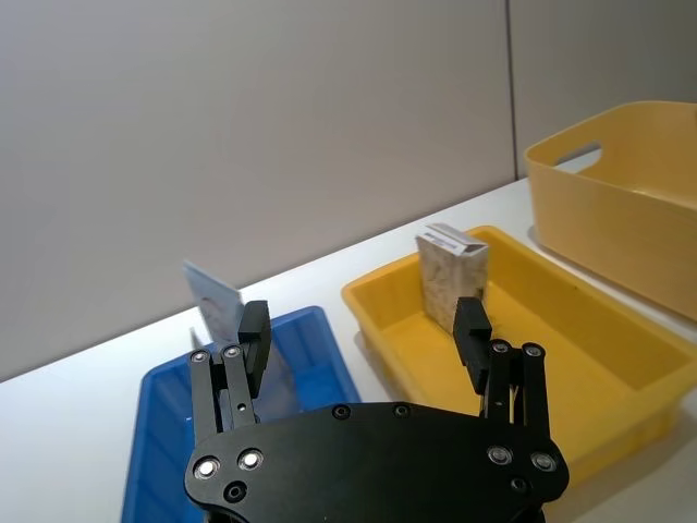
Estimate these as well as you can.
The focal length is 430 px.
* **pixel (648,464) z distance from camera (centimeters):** 30
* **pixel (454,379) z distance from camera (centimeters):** 39
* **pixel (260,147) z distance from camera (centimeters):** 53
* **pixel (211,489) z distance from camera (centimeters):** 10
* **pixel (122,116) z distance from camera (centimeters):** 45
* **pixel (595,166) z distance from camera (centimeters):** 54
